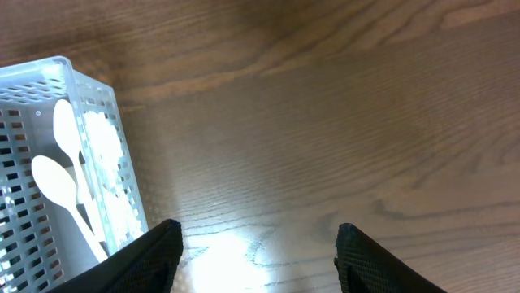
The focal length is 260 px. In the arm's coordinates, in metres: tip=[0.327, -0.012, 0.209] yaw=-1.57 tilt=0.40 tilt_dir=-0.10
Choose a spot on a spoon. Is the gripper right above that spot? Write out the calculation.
Spoon: at (63, 120)
Where the gripper would land: (250, 169)
Gap right in the picture ≈ -0.213 m
Gap up in the picture ≈ 0.055 m
Picture right, in the arm's axes = (cos(yaw), sin(yaw)) = (cos(-1.57), sin(-1.57)) = (0.001, -1.000)
Picture up, in the arm's axes = (-sin(yaw), cos(yaw)) = (1.000, 0.001)
Move = gap right × picture right + gap up × picture up = -0.213 × (0.001, -1.000) + 0.055 × (1.000, 0.001) = (0.055, 0.213) m
Goal = tip + move = (0.327, -0.012) + (0.055, 0.213) = (0.382, 0.201) m
Length of the move = √(0.055² + 0.213²) = 0.220 m
Lined up (within 0.02 m)? 0.220 ≥ 0.02, so no
